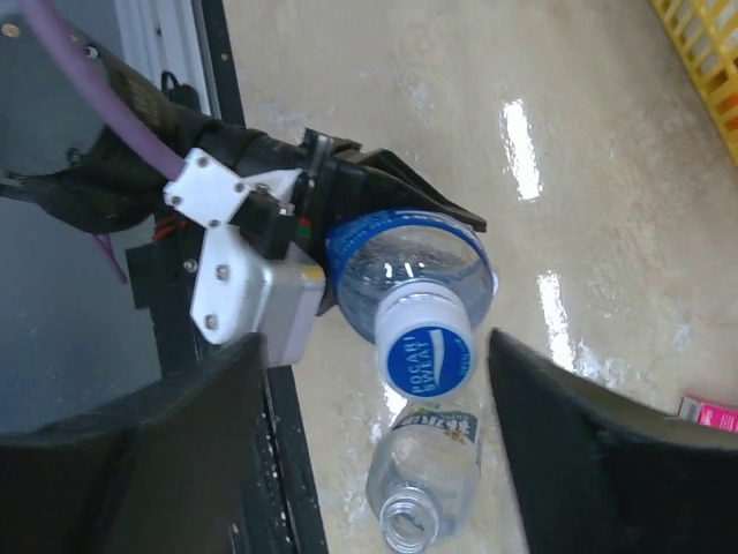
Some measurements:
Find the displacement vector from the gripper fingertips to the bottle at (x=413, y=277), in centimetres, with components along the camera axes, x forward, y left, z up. [0.8, -1.4, 2.0]
